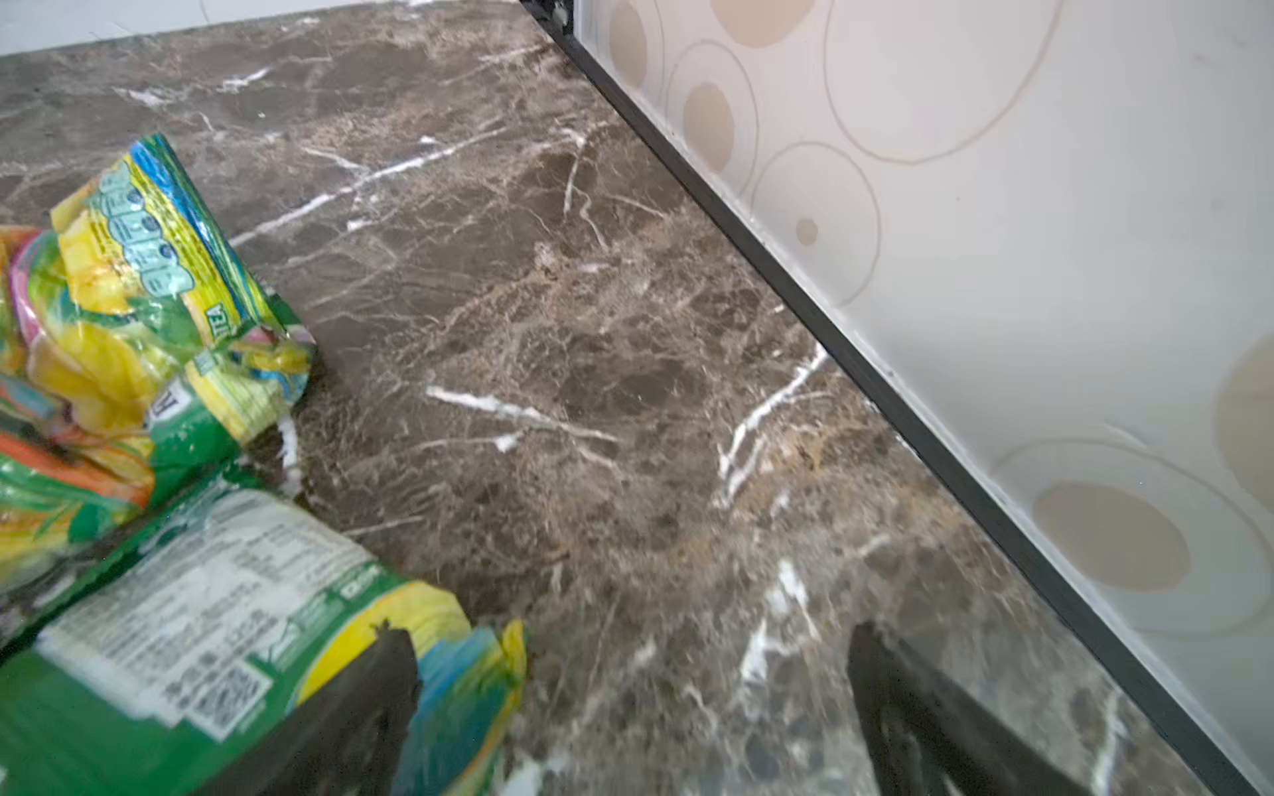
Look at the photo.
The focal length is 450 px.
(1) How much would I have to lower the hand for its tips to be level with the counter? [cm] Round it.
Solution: 7 cm
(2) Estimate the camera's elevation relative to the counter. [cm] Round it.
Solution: 18 cm
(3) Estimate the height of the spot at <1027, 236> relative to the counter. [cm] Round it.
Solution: 6 cm
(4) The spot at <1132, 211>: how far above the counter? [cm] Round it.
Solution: 8 cm
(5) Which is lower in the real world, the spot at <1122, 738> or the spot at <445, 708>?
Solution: the spot at <1122, 738>
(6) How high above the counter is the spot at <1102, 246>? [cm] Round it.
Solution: 7 cm
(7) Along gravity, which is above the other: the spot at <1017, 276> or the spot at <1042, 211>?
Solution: the spot at <1042, 211>
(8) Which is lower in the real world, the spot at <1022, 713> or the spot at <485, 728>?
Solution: the spot at <1022, 713>
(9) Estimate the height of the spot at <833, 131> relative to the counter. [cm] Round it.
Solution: 4 cm
